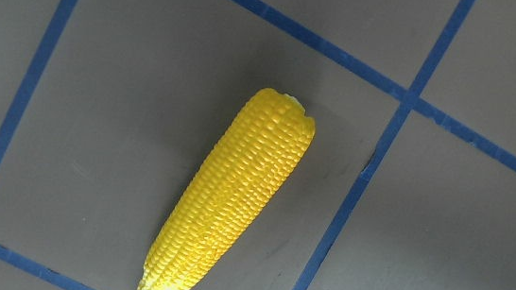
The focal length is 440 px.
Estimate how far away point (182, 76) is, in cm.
30.3
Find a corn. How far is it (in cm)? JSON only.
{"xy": [268, 137], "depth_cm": 27.0}
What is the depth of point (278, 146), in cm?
27.2
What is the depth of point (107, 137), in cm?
30.6
